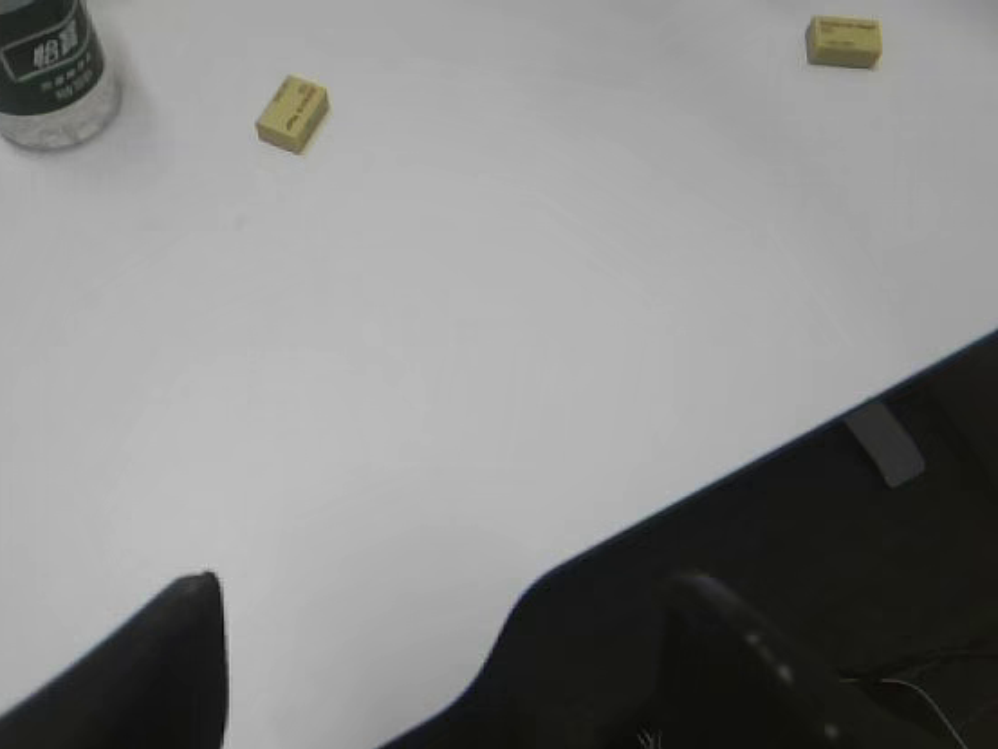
The object referred to as the yellow eraser at (298,107) is roughly three centimetres long.
Relative to the camera, the yellow eraser at (298,107) sits at a depth of forty centimetres.
